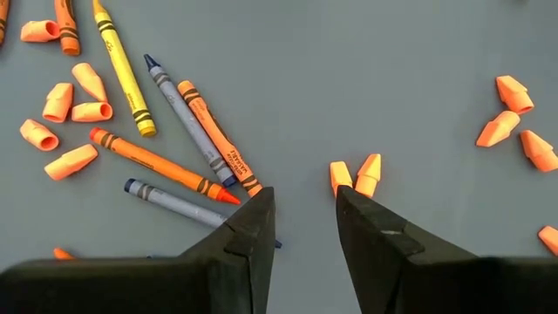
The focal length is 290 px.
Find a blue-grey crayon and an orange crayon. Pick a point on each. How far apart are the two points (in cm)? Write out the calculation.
Blue-grey crayon: pixel (159, 75), depth ≈ 16.4 cm
Orange crayon: pixel (188, 92), depth ≈ 16.2 cm
Gap across the image ≈ 2.0 cm
Depth gap = 16.4 − 16.2 = 0.2 cm
Distance = √(gap across the image² + depth gap²) = √(2.0² + 0.2²) = 2.0 cm
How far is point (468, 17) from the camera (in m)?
0.177
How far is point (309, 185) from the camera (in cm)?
16.2
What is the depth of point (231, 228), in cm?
7.2
